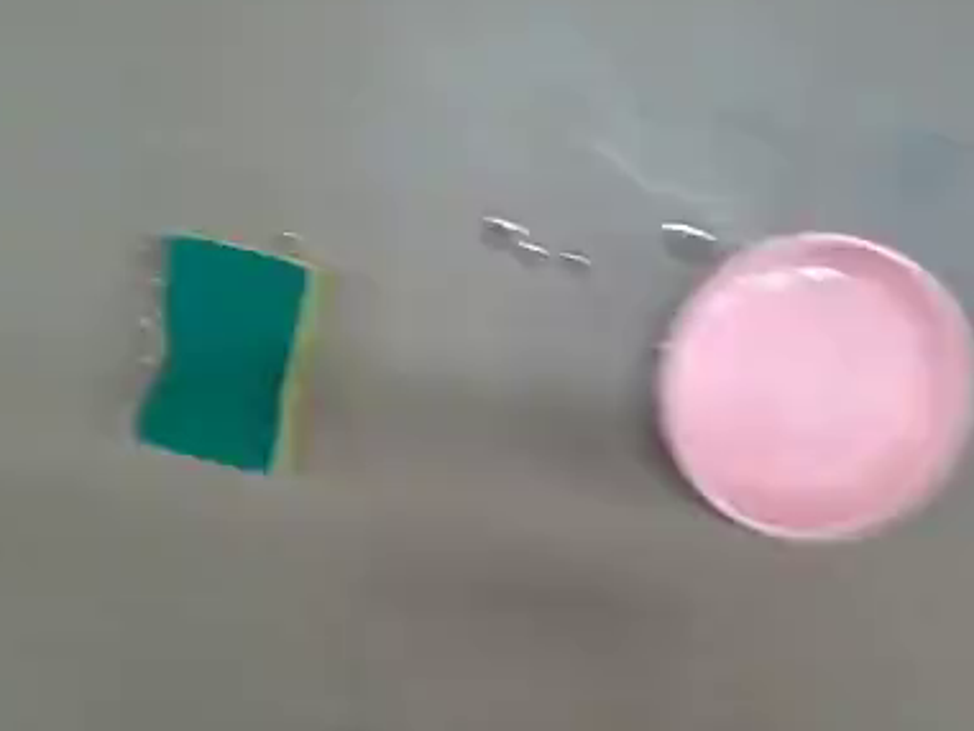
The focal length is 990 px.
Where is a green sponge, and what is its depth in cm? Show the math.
Position in the image: (226, 405)
Opposite edges: (213, 461), (247, 250)
Size in pixels = sqrt((247 - 213)^2 + (461 - 250)^2) = 214 px
True size: about 10.4 cm
Depth = focal length * true size / size in pixels = 990 * 10.4 / 214 = 48.1 cm
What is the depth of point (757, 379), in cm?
47.0
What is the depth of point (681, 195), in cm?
46.6
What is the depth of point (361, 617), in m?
0.524
